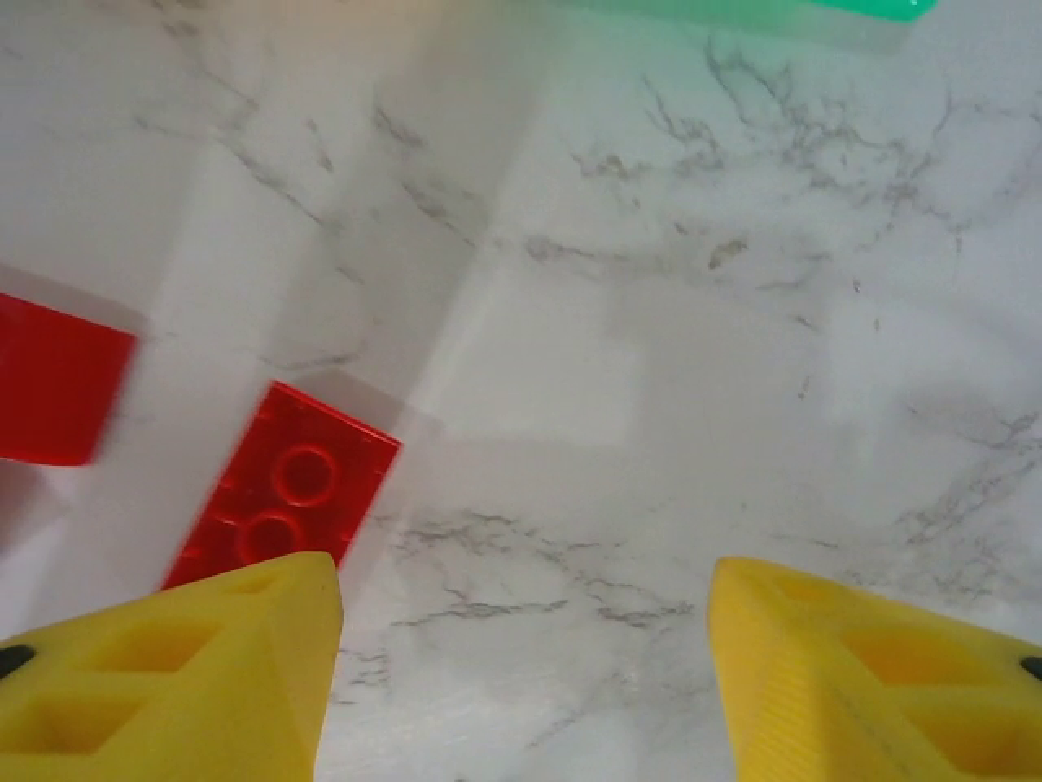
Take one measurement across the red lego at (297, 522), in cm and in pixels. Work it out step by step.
True size ≈ 3.2 cm
Edges: (219, 480), (346, 549)
Size in pixels = √((346 - 219)² + (549 - 480)²) = 145 px
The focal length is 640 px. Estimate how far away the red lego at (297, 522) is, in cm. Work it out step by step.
Distance from the camera = focal length × true size / size in pixels = 640 × 3.2 / 145 = 14.1 cm
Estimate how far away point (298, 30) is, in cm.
15.9
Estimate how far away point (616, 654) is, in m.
0.180
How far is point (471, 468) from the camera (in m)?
0.170
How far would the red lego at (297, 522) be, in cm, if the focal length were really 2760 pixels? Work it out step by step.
Distance from the camera = focal length × true size / size in pixels = 2760 × 3.2 / 145 = 60.9 cm
